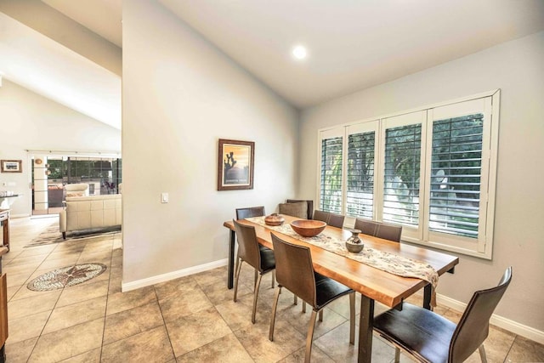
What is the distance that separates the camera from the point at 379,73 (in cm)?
277

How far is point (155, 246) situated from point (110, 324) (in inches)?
36.3

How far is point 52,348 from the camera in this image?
1767 mm

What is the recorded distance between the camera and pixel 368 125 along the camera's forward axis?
312 cm

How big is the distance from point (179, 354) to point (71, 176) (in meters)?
8.27

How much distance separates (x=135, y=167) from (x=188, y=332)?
185cm

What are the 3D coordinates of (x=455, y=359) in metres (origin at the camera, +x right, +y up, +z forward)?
(0.87, -0.85, 1.08)

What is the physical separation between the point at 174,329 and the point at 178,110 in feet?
8.04

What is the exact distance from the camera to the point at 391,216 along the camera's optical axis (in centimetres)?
287

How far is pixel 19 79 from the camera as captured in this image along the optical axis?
589 cm

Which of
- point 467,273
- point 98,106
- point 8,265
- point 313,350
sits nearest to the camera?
point 313,350

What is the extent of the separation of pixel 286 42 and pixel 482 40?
1902 mm

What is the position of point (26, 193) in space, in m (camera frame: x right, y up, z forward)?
(-7.12, -0.35, 6.56)

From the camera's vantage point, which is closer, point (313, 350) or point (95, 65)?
point (313, 350)

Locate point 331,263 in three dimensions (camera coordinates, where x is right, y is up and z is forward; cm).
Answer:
(41, -57, 157)

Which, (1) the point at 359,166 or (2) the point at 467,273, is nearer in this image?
(2) the point at 467,273

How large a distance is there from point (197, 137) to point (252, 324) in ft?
7.67

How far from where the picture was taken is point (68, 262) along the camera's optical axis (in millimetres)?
3418

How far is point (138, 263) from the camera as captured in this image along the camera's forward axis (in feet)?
8.98

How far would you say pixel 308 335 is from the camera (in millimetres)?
1560

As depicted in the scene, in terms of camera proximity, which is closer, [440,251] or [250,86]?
[440,251]

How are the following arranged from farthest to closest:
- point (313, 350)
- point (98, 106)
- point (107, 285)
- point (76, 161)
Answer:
point (76, 161) → point (98, 106) → point (107, 285) → point (313, 350)

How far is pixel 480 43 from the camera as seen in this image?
2076 mm
